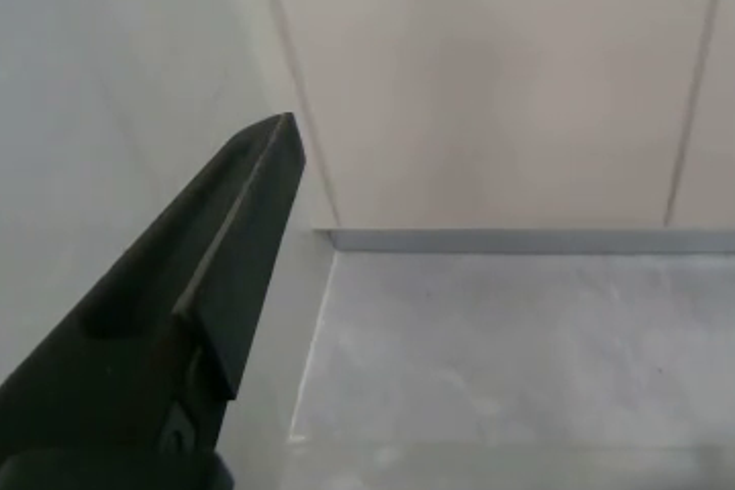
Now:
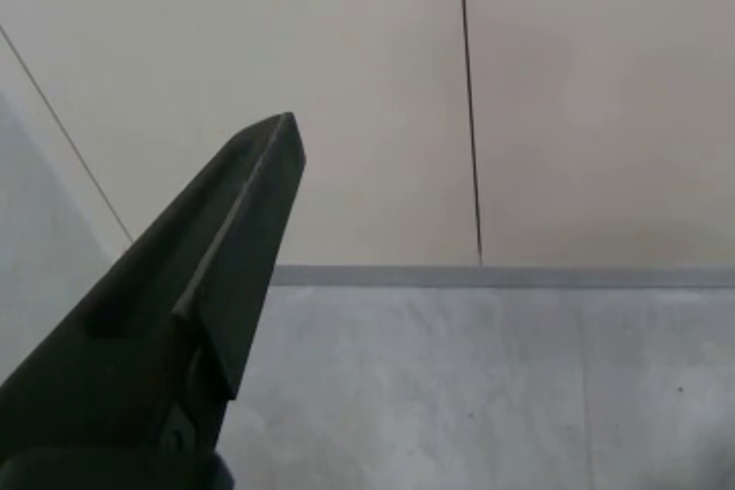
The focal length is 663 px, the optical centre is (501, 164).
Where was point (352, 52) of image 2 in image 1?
[601, 13]
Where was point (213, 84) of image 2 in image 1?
[458, 46]
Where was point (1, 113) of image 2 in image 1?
[242, 77]
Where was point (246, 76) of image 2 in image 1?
[492, 38]
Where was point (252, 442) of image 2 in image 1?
[449, 397]
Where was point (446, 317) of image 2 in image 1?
[608, 280]
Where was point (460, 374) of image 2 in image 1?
[634, 331]
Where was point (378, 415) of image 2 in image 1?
[565, 370]
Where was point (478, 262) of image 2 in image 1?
[658, 222]
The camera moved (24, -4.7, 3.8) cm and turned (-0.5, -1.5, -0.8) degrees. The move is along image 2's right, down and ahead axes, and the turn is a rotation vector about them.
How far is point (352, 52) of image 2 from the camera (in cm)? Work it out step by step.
Match in image 1: (601, 13)
Lens distortion: small
Without the rotation = (601, 13) rotated by (0.5, 1.5, 0.8) degrees = (621, 8)
Disparity in x = 621 - 352 = 269 px
Pixels from centre = 621 - 501 = 120 px
Depth = (focal length * move right - pixels from centre * move ahead) / disparity = (663 * 24 - 120 * 3.8) / 269 = (15912 - 456) / 269 = 15456 / 269 = 57.5 cm
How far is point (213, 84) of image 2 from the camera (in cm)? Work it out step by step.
Match in image 1: (458, 46)
Lens distortion: small
Without the rotation = (458, 46) rotated by (0.5, 1.5, 0.8) degrees = (477, 40)
Disparity in x = 477 - 213 = 264 px
Pixels from centre = 477 - 501 = -24 px
Depth = (focal length * move right - pixels from centre * move ahead) / disparity = (663 * 24 - (-24) * 3.8) / 264 = (15912 - (-91.2)) / 264 = 16003.2 / 264 = 60.6 cm
